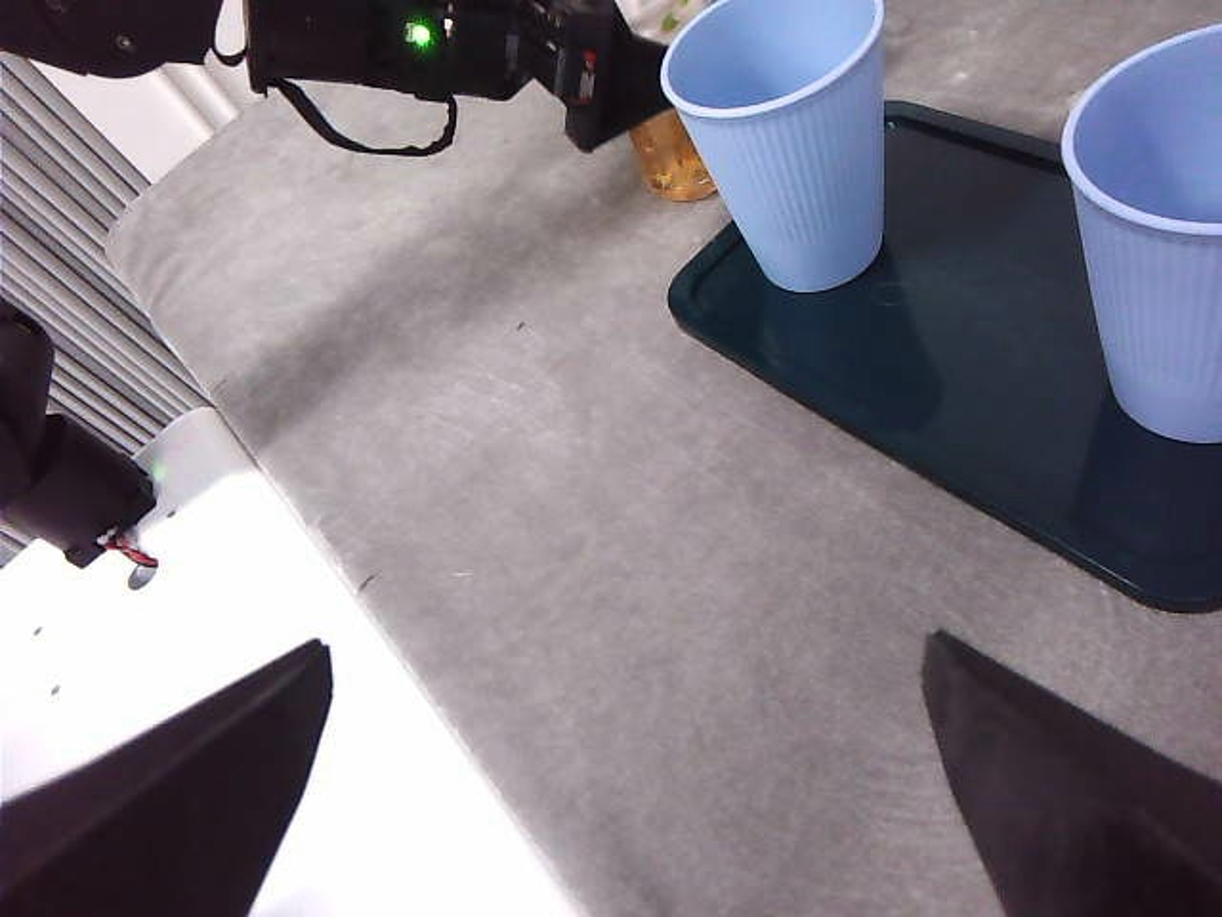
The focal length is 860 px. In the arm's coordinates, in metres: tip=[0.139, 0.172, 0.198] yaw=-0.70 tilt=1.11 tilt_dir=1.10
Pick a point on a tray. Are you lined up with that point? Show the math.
Tray: pixel (955, 402)
Spot straight below the gripper: below the image
Offset right in the image ≈ 0.064 m
Offset up in the image ≈ 0.171 m
Image right, in the arm's axes = (cos(yaw), sin(yaw)) = (cos(-0.70), sin(-0.70)) = (0.765, -0.644)
Image up, in the arm's axes = (-sin(yaw), cos(yaw)) = (0.644, 0.765)
Move = offset right × image right + offset up × image up = 0.064 × (0.765, -0.644) + 0.171 × (0.644, 0.765) = (0.159, 0.090) m
Goal = tip + move = (0.139, 0.172) + (0.159, 0.090) = (0.298, 0.262) m
Distance to move = √(0.159² + 0.090²) = 0.183 m
Lined up (within 0.02 m)? 0.183 ≥ 0.02, so no
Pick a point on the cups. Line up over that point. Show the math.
Cups: pixel (787, 144)
Spot straight below the gripper: below the image
Offset right in the image ≈ 0.030 m
Offset up in the image ≈ 0.231 m
Image right, in the arm's axes = (cos(yaw), sin(yaw)) = (cos(-0.70), sin(-0.70)) = (0.765, -0.644)
Image up, in the arm's axes = (-sin(yaw), cos(yaw)) = (0.644, 0.765)
Move = offset right × image right + offset up × image up = 0.030 × (0.765, -0.644) + 0.231 × (0.644, 0.765) = (0.172, 0.157) m
Goal = tip + move = (0.139, 0.172) + (0.172, 0.157) = (0.311, 0.329) m
Distance to move = √(0.172² + 0.157²) = 0.233 m
Already lined up (within 0.02 m)? 0.233 ≥ 0.02, so no
